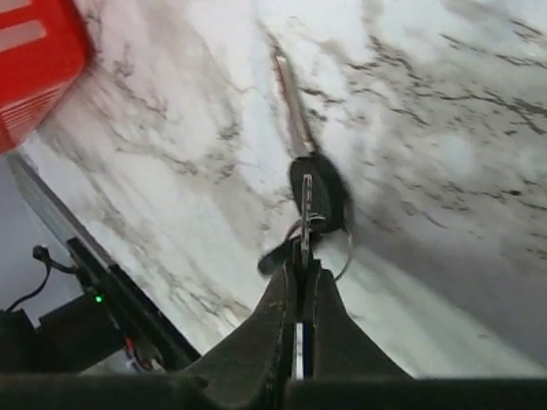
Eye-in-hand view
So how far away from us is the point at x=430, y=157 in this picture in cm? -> 12.3cm.
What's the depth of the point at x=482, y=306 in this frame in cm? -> Roughly 12.9cm from the viewpoint.
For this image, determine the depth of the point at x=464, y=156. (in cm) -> 11.5cm.
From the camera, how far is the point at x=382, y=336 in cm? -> Roughly 17.4cm from the viewpoint.
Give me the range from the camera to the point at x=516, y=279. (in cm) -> It's roughly 11.7cm from the lens.
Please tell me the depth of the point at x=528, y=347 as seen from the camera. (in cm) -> I'd estimate 12.3cm.
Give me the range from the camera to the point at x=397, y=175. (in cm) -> I'd estimate 13.5cm.
